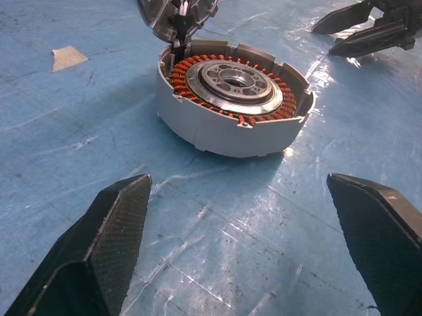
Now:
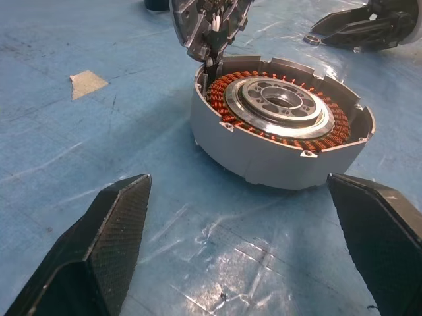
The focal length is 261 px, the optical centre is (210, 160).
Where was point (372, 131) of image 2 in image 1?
[308, 111]
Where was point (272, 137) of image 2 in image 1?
[220, 111]
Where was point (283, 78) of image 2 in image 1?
[246, 63]
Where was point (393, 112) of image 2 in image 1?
[355, 103]
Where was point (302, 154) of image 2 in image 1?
[240, 124]
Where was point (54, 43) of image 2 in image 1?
[40, 19]
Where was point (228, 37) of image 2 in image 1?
[197, 22]
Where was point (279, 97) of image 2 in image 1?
[237, 78]
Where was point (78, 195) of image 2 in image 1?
[47, 150]
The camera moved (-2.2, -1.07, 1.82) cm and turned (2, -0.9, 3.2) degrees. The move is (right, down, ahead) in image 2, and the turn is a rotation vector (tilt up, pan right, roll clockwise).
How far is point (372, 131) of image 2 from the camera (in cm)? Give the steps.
In image 1: (308, 111)
Lens distortion: small
With the camera's turn undone = (308, 111) rotated by (-2, 0.9, -3.2) degrees = (309, 115)
Disparity in x = 309 - 372 = -63 px
Pixels from centre = 309 - 210 = 99 px
Depth = (focal length · move right - pixels from centre · move ahead) / disparity = (261 · (-2.2) - 99 · 1.82) / (-63) = (-574.2 - 180.18) / (-63) = -754.38 / (-63) = 12.0 cm
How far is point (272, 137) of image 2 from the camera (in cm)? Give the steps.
In image 1: (220, 111)
Lens distortion: small
With the camera's turn undone = (220, 111) rotated by (-2, 0.9, -3.2) degrees = (222, 120)
Disparity in x = 222 - 272 = -50 px
Pixels from centre = 222 - 210 = 12 px
Depth = (focal length · move right - pixels from centre · move ahead) / disparity = (261 · (-2.2) - 12 · 1.82) / (-50) = (-574.2 - 21.84) / (-50) = -596.04 / (-50) = 11.9 cm
